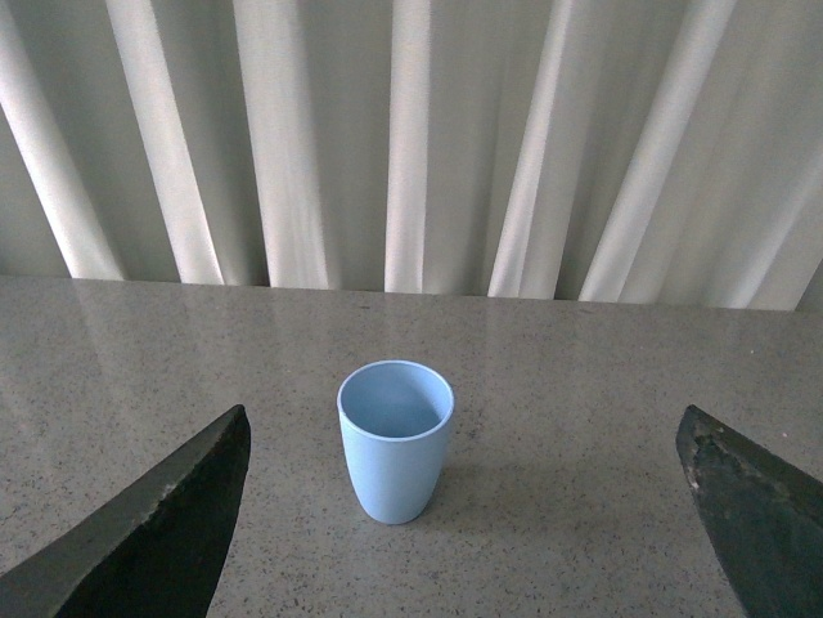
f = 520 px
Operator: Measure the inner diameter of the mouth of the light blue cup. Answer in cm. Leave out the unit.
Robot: 7.6
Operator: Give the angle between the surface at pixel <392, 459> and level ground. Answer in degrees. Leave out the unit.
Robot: 83
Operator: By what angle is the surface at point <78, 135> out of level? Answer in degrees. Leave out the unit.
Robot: 87
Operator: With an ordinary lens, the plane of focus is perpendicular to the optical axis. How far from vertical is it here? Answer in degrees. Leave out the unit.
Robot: 31
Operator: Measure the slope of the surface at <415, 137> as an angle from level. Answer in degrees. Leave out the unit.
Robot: 84
